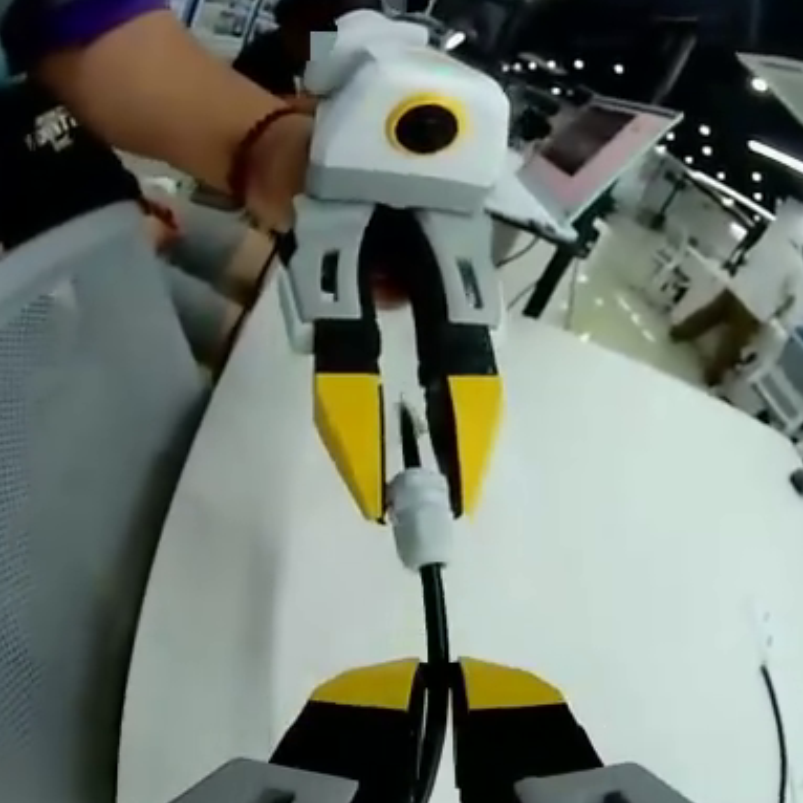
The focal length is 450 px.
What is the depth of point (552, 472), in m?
0.422
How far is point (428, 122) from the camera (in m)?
0.129
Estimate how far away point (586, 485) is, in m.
0.428
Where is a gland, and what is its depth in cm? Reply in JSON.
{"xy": [414, 502], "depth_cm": 13.6}
